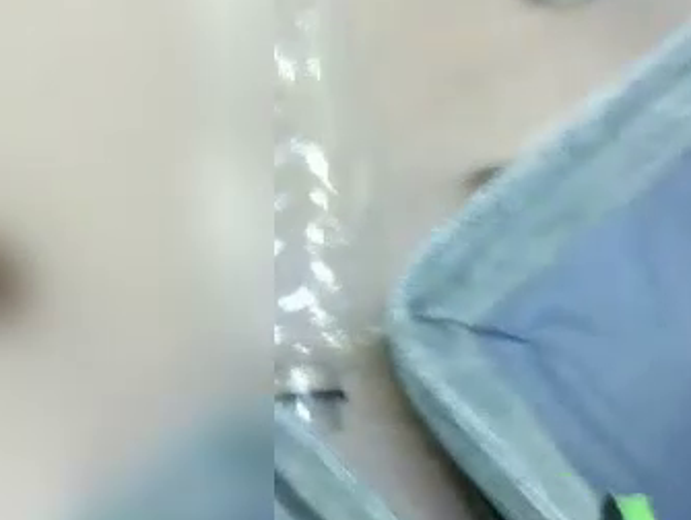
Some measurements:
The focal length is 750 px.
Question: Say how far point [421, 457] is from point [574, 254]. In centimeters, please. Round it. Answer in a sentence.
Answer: I'd say 13 cm.

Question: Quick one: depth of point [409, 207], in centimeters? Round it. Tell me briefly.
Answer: Estimated at 37 cm.

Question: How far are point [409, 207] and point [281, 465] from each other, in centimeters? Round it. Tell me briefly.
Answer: About 15 cm apart.

